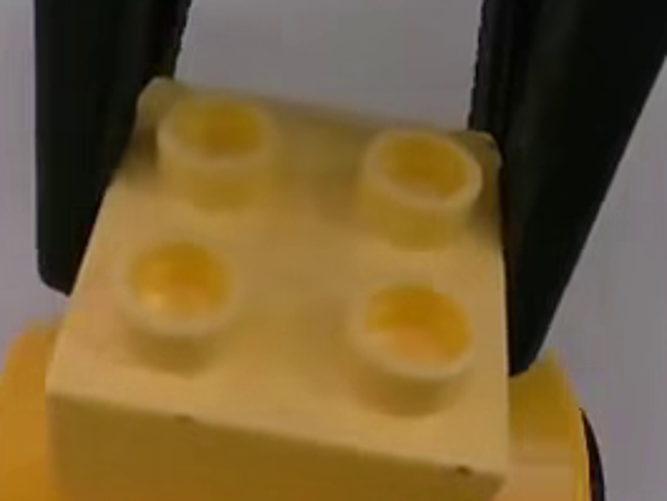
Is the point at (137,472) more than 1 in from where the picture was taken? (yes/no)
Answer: Yes.
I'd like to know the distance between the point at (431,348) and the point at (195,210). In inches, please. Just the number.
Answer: 0.8
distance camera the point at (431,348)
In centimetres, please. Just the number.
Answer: 7.1
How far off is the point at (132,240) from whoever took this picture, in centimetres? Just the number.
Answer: 7.2
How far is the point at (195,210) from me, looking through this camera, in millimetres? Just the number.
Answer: 76
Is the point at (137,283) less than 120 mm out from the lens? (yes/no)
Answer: Yes.
